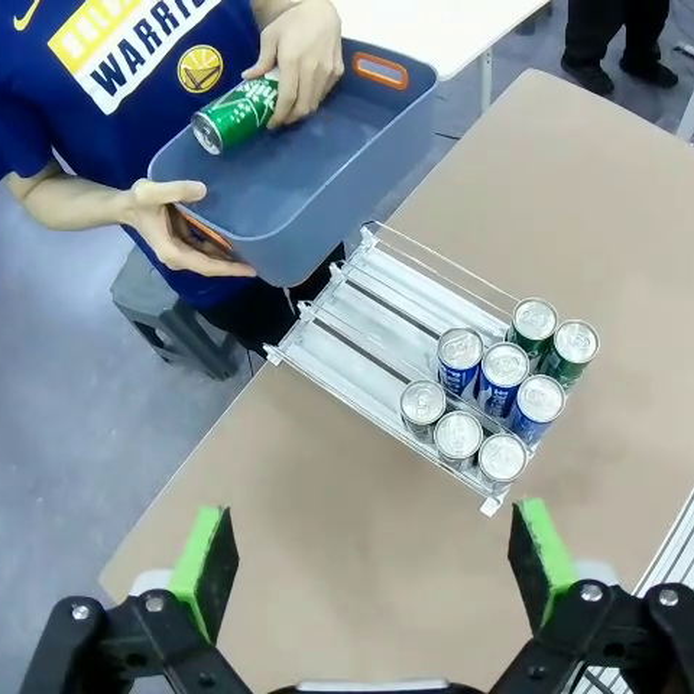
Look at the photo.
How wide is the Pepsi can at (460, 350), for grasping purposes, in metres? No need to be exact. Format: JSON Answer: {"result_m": 0.05}
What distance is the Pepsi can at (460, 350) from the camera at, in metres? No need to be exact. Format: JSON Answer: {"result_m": 0.56}
